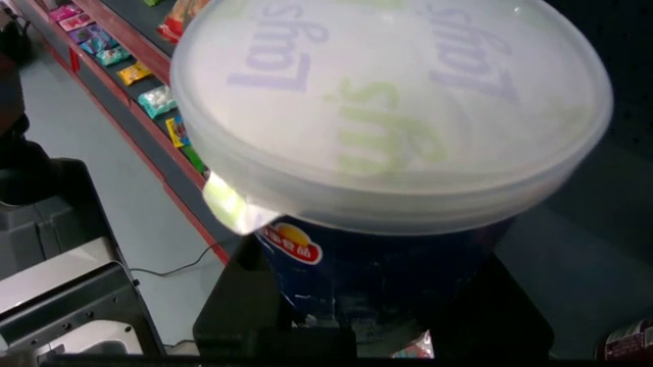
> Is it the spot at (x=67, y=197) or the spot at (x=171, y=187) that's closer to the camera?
the spot at (x=67, y=197)
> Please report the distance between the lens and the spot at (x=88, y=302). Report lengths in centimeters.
43.7 centimetres
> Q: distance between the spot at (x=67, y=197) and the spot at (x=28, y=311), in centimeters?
17.6 centimetres
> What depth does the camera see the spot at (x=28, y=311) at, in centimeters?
41.8 centimetres
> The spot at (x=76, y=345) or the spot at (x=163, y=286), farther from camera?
the spot at (x=163, y=286)
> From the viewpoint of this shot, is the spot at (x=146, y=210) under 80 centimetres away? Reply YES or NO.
NO
